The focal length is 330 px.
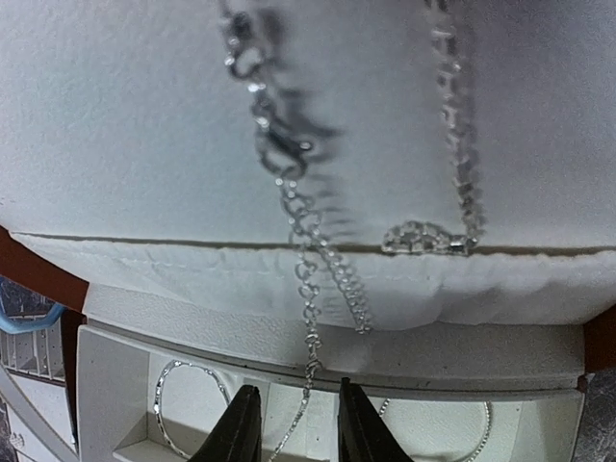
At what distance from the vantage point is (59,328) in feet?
0.665

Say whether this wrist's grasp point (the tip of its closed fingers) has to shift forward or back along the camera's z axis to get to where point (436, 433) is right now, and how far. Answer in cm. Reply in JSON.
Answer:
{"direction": "forward", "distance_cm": 3.7}

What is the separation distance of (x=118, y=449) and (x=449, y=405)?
0.190 metres

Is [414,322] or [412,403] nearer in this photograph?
[414,322]

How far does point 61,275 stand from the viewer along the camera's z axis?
132 millimetres

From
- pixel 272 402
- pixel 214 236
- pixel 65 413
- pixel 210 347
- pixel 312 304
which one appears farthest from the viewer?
pixel 65 413

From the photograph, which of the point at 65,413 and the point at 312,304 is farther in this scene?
the point at 65,413

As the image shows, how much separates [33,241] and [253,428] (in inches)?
4.29

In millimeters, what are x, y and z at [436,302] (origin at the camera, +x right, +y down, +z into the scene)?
(34, 17, 75)

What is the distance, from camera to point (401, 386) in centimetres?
9.2

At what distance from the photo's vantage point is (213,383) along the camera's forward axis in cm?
17.1

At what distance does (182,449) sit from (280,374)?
12.6cm

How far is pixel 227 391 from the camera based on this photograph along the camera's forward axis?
0.167m

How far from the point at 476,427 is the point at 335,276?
0.410 feet

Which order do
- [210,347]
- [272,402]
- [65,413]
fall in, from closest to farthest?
[210,347] < [272,402] < [65,413]

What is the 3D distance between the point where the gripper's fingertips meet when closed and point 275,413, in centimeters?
7.8

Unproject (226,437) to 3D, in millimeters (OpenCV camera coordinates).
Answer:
(-17, 47, 64)

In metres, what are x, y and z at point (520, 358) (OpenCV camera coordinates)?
(0.071, 0.040, 0.083)

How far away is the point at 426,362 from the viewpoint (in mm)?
92

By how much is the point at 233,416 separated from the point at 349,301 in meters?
0.043

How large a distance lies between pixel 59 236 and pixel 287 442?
0.146 m

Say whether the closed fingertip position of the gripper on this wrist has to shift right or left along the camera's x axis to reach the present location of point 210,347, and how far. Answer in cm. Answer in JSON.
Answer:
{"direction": "left", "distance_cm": 3.4}

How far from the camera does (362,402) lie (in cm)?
7.9

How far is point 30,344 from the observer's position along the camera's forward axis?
8.78 inches

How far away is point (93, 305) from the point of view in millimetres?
142

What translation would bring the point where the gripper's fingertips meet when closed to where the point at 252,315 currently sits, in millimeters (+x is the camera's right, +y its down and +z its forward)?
(-17, -23, 18)
